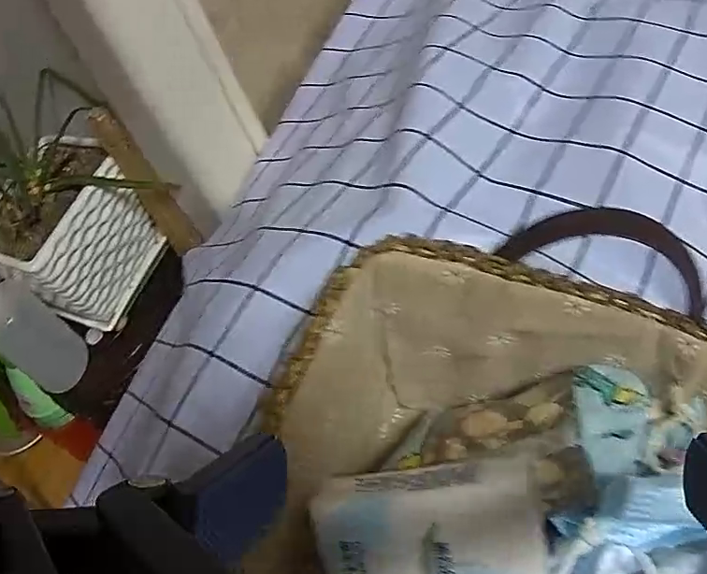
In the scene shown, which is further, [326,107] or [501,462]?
[326,107]

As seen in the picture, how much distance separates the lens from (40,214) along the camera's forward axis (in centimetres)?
54.9

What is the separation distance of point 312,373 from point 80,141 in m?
0.425

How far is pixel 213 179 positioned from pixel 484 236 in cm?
25.2

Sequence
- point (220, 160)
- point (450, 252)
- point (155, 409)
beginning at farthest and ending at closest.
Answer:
point (220, 160) > point (155, 409) > point (450, 252)

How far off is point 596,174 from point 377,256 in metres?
0.163

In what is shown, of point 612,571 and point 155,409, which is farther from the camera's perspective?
point 155,409

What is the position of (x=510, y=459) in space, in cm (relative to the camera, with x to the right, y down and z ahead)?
(5.1, 5.8, 22.5)

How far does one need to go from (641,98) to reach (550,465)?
238 millimetres

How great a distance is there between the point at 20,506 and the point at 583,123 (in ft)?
1.150

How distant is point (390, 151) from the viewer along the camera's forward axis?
0.382 m

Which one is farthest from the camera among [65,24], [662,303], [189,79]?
[189,79]

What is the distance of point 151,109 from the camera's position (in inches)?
18.02

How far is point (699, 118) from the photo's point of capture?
0.350m

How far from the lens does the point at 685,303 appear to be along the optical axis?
0.305m

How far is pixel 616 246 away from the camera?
326mm

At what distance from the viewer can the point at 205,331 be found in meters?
0.351

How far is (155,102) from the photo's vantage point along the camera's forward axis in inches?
17.91

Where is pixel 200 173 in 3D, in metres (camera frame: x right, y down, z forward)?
(-0.115, -0.083, 0.507)

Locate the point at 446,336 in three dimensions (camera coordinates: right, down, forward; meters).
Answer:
(0.035, 0.019, 0.266)

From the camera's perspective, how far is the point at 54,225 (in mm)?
535

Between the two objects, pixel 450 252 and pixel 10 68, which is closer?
pixel 450 252

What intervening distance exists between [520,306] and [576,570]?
0.314 ft
